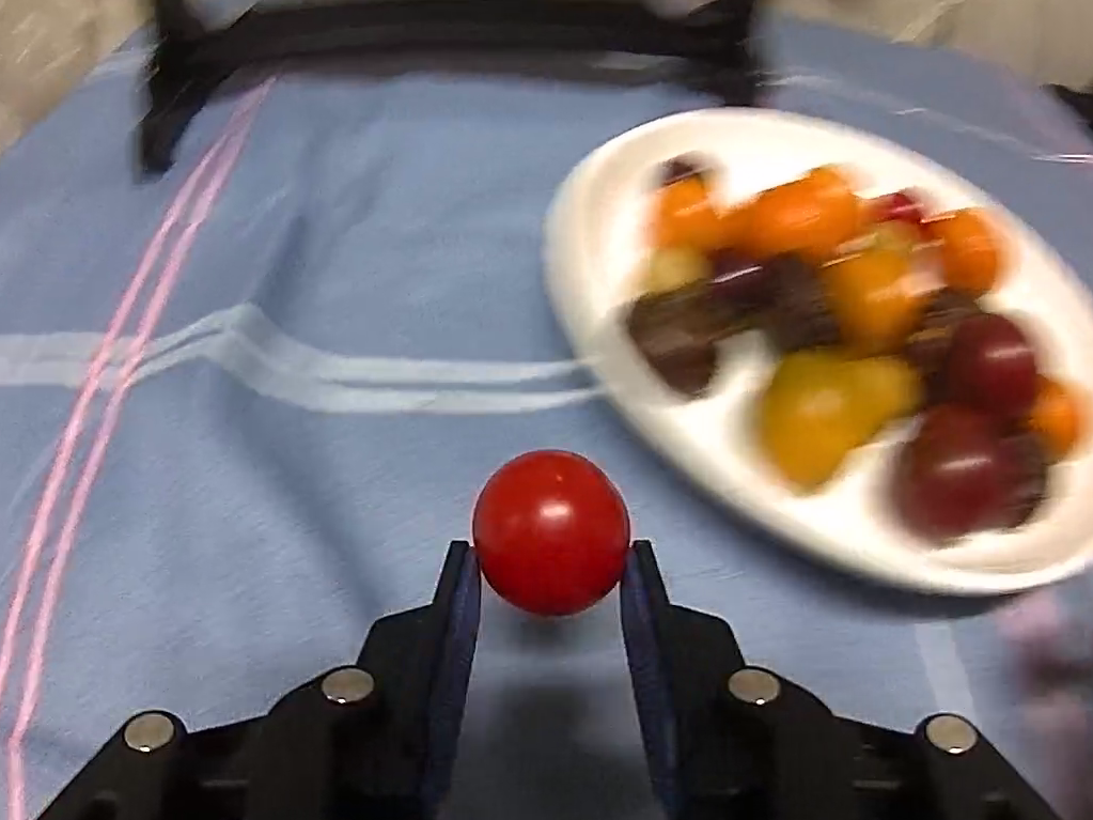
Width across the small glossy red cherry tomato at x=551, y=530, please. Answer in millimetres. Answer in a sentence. I'd put it at 27 mm.
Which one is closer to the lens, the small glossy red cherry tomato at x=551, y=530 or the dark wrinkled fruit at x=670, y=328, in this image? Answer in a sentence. The small glossy red cherry tomato is nearer.
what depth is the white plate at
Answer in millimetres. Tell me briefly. About 236 mm.
